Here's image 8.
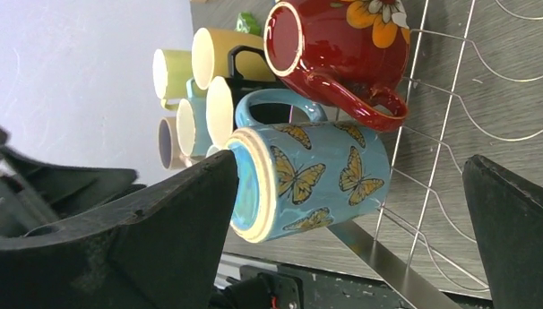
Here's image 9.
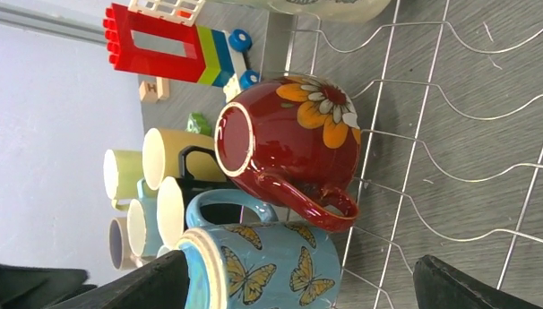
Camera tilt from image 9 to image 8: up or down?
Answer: down
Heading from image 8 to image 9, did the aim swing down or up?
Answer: up
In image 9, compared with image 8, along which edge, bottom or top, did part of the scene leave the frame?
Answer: bottom
